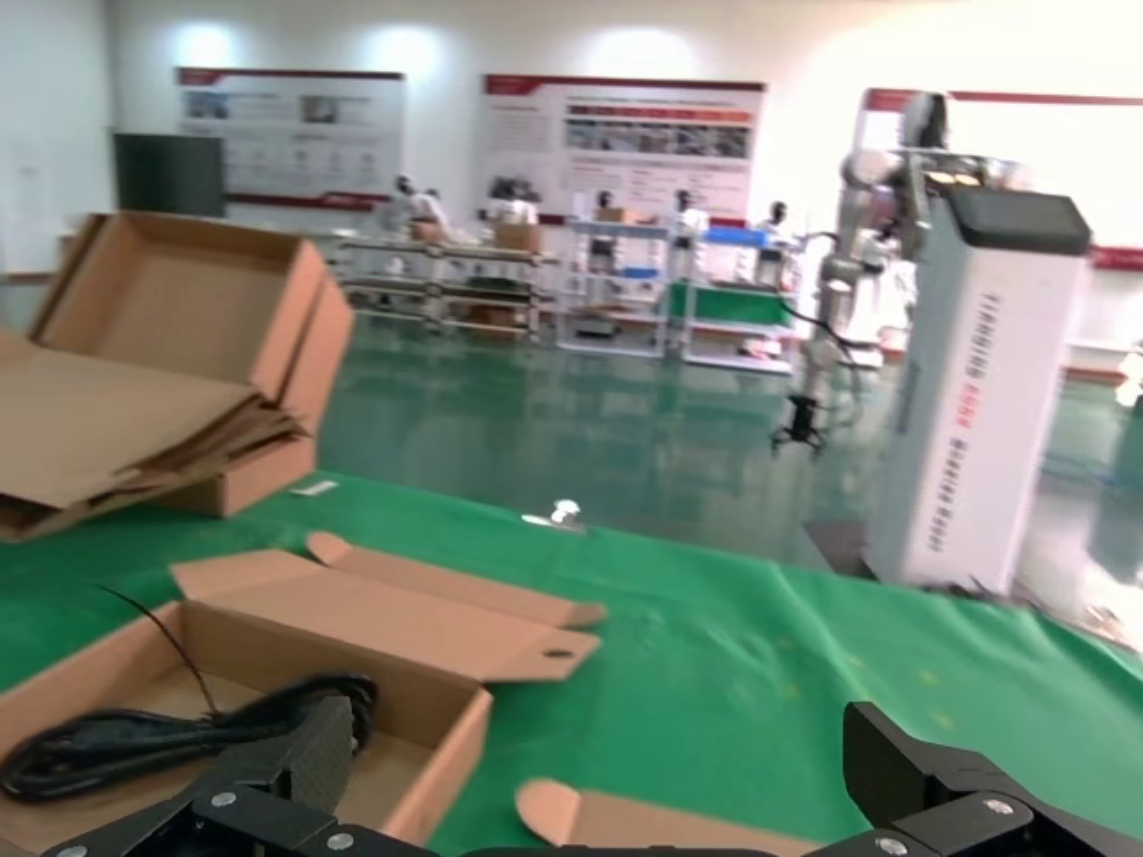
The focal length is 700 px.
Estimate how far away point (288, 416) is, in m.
0.772
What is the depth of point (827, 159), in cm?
553.3
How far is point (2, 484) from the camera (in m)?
0.510
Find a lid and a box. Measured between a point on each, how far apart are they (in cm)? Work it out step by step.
Lid: at (425, 629), depth ≈ 53.7 cm
Box: at (509, 236), depth ≈ 561.8 cm
Offset in the image plane ≈ 176.5 cm
Depth offset = 561.8 - 53.7 = 508.1 cm
Straight-line distance = √(offset in the image plane² + depth offset²) = √(176.5² + 508.1²) = 537.9 cm
